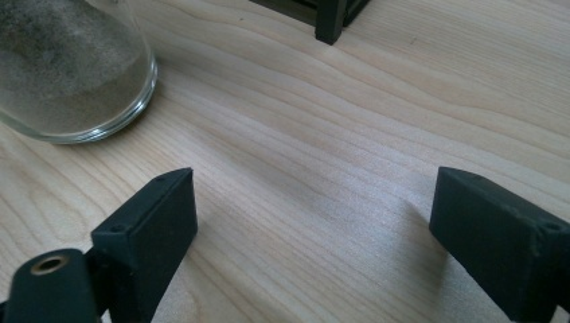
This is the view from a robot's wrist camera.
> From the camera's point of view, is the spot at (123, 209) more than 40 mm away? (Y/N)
Y.
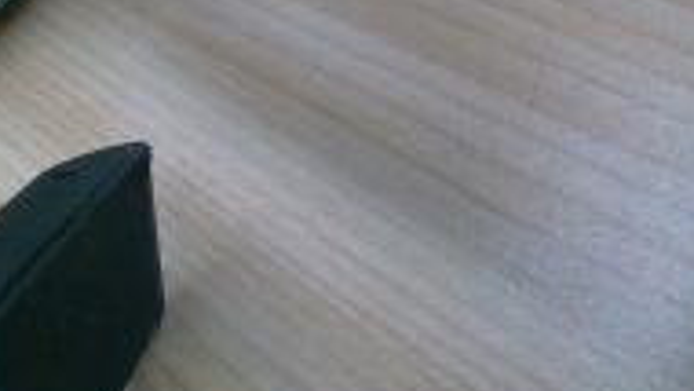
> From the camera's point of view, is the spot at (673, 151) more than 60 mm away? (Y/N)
Y.
